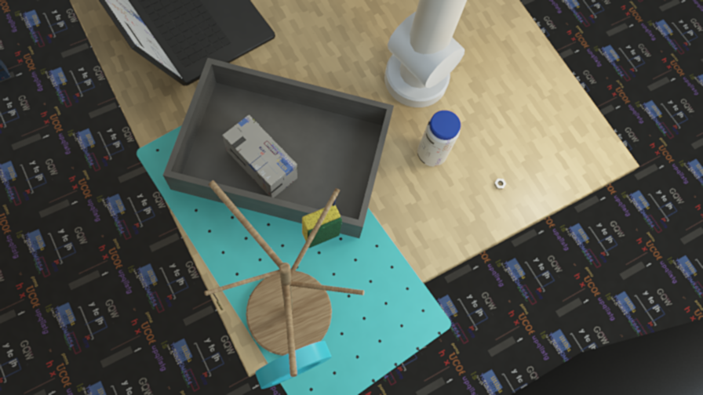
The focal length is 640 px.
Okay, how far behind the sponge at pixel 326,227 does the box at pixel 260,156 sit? ~0.8 feet
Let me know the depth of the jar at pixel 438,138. ~3.9 feet
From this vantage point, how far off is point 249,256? ~4.0 feet
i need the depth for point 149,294 ~6.4 feet
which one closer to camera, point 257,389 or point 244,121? point 244,121
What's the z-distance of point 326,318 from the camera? ~3.8 feet
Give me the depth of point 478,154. ~4.3 feet
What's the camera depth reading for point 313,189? ~4.2 feet
